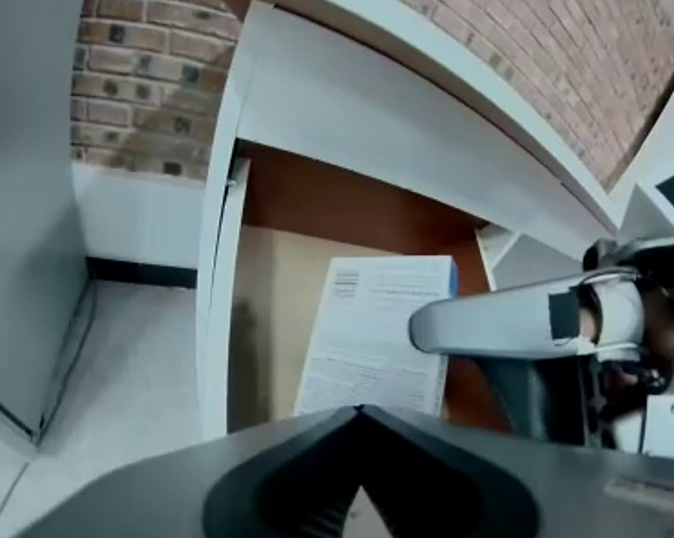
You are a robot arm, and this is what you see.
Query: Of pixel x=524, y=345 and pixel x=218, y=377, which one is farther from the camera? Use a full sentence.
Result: In terms of distance to the camera, between pixel x=218, y=377 and pixel x=524, y=345 the larger belongs to pixel x=218, y=377.
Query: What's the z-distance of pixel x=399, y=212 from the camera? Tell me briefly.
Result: From the lens, pixel x=399, y=212 is about 292 mm away.
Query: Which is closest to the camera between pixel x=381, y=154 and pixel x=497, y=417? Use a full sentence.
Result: Comparing pixel x=381, y=154 and pixel x=497, y=417, the smaller distance from the camera belongs to pixel x=381, y=154.
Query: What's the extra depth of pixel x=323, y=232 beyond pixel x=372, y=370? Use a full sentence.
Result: In this image, pixel x=323, y=232 is behind pixel x=372, y=370 by roughly 175 mm.
